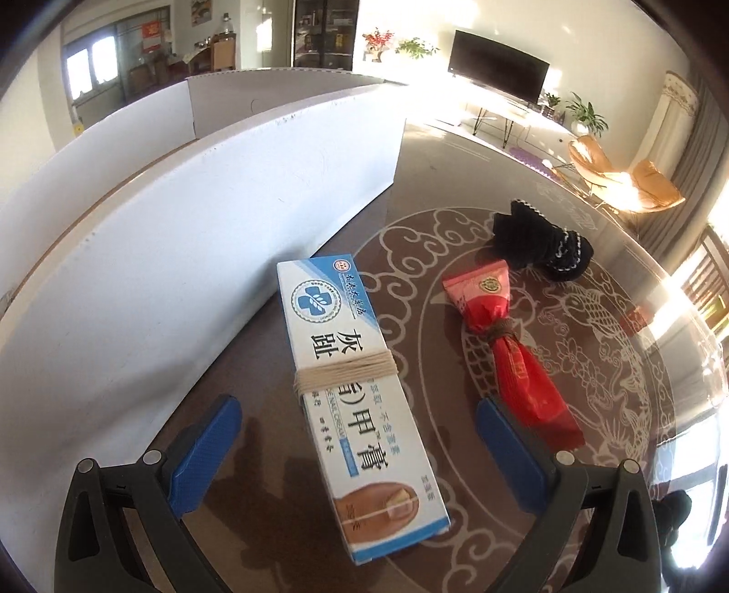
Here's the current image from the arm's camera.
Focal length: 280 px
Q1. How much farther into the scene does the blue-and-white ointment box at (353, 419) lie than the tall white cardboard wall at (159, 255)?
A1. 2.1 cm

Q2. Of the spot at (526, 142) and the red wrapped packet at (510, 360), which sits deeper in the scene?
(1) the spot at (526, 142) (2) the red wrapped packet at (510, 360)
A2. 1

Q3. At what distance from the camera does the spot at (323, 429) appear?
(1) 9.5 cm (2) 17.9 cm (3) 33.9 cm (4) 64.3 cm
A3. 1

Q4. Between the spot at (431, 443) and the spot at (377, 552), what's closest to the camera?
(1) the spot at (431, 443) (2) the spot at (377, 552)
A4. 2

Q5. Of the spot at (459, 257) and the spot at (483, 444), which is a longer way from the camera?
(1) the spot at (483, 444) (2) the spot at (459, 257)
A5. 2

